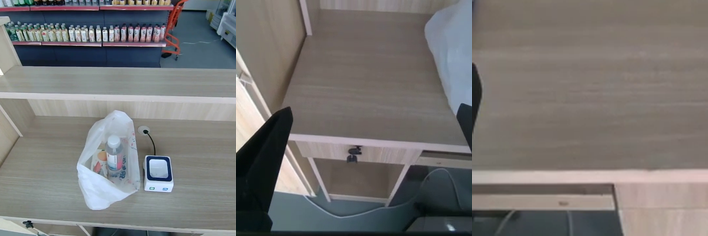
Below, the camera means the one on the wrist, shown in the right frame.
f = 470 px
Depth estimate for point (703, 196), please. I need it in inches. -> 19.6 inches
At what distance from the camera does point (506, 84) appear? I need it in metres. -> 0.462 metres
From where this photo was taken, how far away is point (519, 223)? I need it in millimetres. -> 1137 millimetres
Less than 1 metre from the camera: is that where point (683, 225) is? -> yes
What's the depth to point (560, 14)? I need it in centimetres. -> 50.2 centimetres
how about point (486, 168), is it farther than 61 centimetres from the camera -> no
